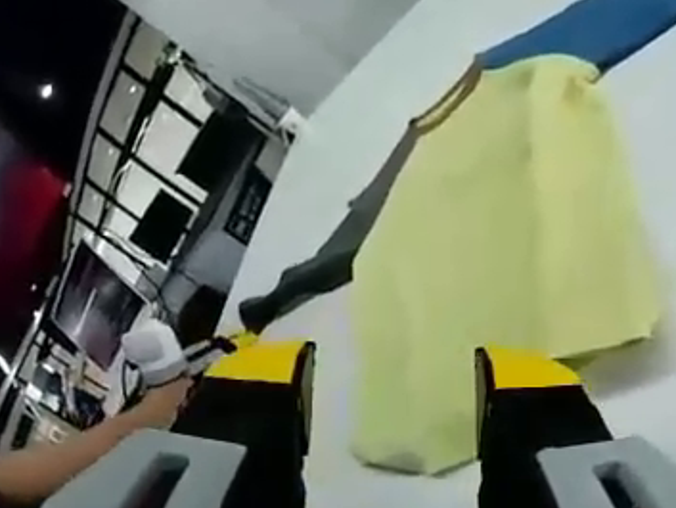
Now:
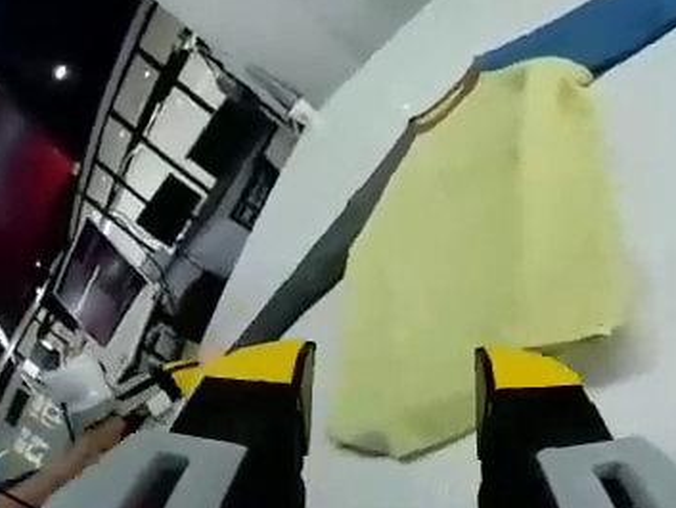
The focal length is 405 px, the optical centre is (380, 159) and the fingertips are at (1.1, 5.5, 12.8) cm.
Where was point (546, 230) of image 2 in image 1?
[565, 232]
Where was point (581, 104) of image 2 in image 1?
[589, 101]
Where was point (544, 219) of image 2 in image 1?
[563, 220]
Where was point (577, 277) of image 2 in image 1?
[602, 281]
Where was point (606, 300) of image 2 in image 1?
[627, 303]
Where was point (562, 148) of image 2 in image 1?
[572, 147]
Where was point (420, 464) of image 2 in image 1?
[449, 480]
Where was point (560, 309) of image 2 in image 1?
[581, 314]
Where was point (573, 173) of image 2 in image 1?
[585, 172]
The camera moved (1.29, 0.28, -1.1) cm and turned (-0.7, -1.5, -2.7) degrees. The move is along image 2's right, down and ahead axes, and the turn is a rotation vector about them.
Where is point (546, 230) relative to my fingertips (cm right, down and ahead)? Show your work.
Match in image 1: (565, 232)
Lens distortion: too large to triangulate
Depth ≈ 23.3 cm
Right of the camera ≈ 10.3 cm
Down from the camera ≈ 4.4 cm
From the fingertips = (right, down, depth) - fingertips = (10.3, 4.4, 23.3) - (1.1, 5.5, 12.8) = (9.2, -1.1, 10.5) cm
If I closed now, would that point be between the fingertips? no
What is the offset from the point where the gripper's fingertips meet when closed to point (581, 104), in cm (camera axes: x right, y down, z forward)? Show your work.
Match in image 1: (589, 101)
Lens distortion: too large to triangulate
Depth ≈ 29.3 cm
Right of the camera ≈ 16.1 cm
Down from the camera ≈ -4.4 cm
From the fingertips = (right, down, depth) - fingertips = (16.1, -4.4, 29.3) - (1.1, 5.5, 12.8) = (15.0, -9.9, 16.5) cm
If I closed now, would that point be between the fingertips? no
